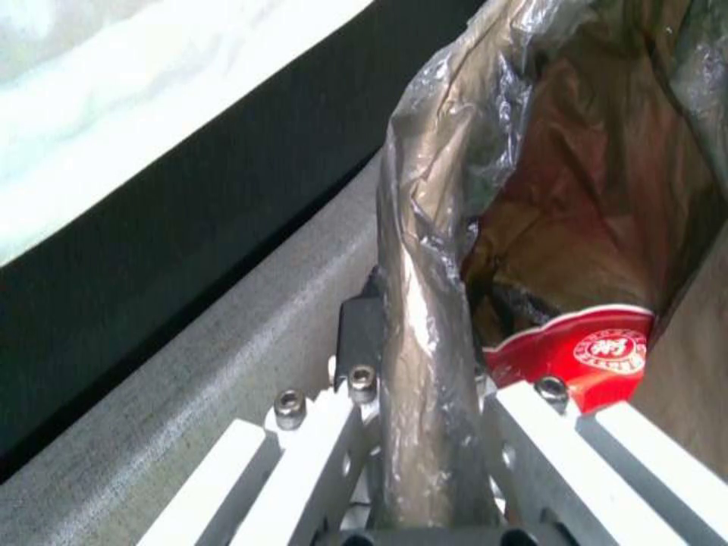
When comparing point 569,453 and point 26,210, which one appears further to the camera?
point 26,210

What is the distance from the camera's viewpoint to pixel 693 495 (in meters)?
0.066

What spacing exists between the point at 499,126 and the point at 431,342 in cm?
5.4

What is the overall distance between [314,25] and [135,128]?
7.1 centimetres

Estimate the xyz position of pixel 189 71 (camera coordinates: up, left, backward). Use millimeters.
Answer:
(49, 56, -119)

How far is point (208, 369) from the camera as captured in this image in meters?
0.225

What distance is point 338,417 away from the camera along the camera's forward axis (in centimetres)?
9.1

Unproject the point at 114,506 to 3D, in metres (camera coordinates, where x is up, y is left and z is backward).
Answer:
(-0.088, 0.127, -0.190)

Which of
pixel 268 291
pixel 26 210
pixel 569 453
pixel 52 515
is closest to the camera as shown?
pixel 569 453

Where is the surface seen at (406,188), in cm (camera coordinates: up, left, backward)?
(1.9, -1.2, -10.6)

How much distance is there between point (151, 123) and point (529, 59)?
0.117 meters

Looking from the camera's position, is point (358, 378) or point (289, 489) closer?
point (289, 489)

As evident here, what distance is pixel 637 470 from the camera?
73 millimetres

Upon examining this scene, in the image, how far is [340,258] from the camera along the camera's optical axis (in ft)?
0.975

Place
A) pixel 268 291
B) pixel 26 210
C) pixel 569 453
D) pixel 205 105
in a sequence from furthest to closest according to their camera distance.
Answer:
pixel 268 291 → pixel 205 105 → pixel 26 210 → pixel 569 453

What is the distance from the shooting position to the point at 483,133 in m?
0.111

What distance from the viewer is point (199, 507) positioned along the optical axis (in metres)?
0.072

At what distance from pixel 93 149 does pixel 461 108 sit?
0.351ft

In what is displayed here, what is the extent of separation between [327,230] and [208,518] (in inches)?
9.40

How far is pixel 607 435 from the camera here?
8.0 centimetres

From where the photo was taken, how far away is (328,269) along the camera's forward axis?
28.9cm

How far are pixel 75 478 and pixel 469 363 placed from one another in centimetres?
19.9

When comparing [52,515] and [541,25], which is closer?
[541,25]
